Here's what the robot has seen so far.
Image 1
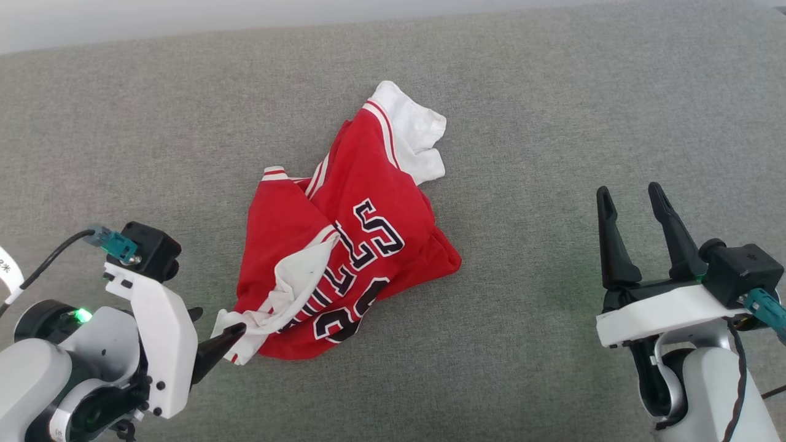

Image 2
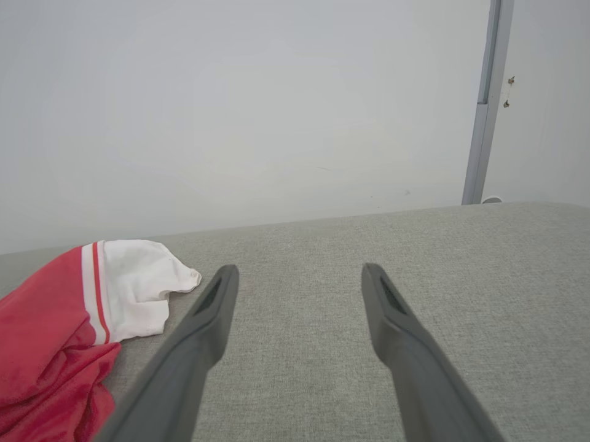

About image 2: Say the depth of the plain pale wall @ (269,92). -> Roughly 48.8 centimeters from the viewpoint.
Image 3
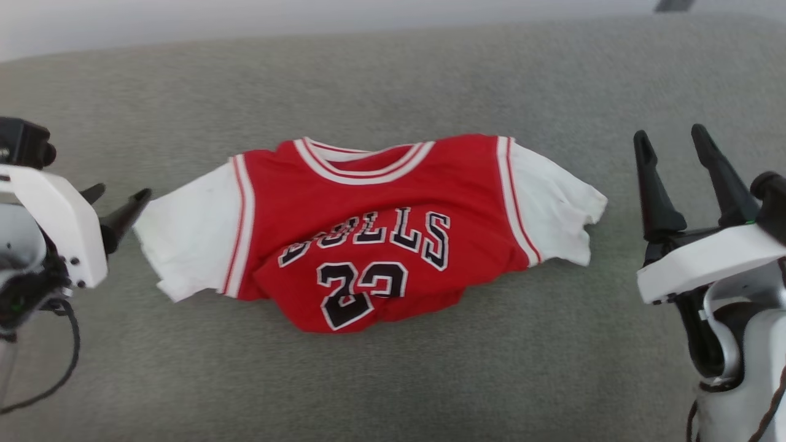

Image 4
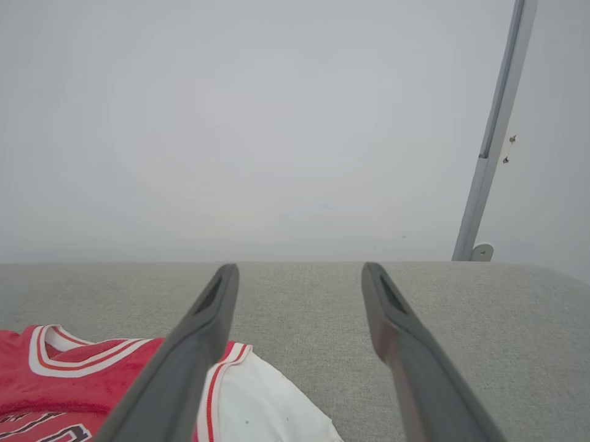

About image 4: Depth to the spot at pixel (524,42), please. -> 47.2 centimeters.
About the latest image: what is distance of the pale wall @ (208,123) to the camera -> Maybe 49.4 centimeters.
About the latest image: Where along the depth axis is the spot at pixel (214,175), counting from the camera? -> That's 53.7 centimeters.
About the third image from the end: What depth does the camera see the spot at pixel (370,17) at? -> Its depth is about 44.4 centimeters.
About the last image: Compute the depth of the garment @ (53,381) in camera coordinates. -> That's 25.9 centimeters.
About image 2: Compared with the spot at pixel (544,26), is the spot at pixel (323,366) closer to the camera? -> yes
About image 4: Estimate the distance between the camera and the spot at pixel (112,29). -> It's about 42.9 centimeters away.
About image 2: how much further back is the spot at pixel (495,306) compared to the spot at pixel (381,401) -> 5.4 centimeters farther.
